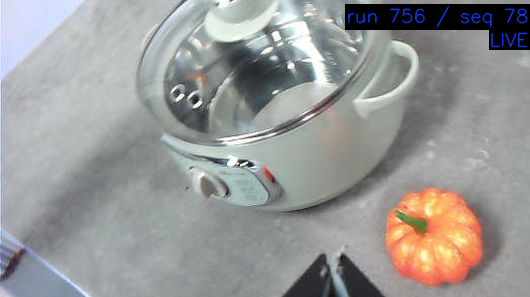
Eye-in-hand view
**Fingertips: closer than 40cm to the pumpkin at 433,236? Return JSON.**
{"value": true}

